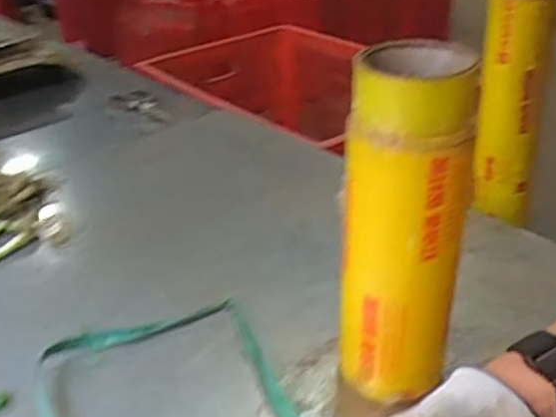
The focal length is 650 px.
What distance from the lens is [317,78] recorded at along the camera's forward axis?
1.895m

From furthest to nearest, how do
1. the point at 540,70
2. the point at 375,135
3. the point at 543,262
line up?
the point at 540,70 > the point at 543,262 > the point at 375,135

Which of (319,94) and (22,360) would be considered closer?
(22,360)

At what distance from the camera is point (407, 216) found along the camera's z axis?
499 mm

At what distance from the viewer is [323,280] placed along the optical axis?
0.777 m

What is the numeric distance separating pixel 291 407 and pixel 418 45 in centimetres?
34.1

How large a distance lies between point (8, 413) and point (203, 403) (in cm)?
17.9

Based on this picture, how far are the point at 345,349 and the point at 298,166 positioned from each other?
440 mm

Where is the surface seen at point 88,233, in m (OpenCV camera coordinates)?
(-0.268, 0.036, 0.919)

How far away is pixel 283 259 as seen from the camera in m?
0.799

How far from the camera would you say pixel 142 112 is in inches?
51.29

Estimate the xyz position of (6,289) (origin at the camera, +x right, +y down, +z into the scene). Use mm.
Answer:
(-324, 97, 776)

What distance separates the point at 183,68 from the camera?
5.550 feet

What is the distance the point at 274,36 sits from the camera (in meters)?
1.768

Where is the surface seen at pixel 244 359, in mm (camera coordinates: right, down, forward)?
(-34, 153, 661)

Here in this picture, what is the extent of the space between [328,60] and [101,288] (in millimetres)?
1227

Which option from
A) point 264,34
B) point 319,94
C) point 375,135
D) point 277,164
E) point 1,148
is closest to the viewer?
point 375,135

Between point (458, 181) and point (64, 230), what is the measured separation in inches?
23.73

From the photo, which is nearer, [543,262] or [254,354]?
[254,354]

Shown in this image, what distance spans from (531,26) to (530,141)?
17.7 cm

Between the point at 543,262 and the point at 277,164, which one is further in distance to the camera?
the point at 277,164

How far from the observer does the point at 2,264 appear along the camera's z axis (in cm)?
81.4

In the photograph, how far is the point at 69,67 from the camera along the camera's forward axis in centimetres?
151.8
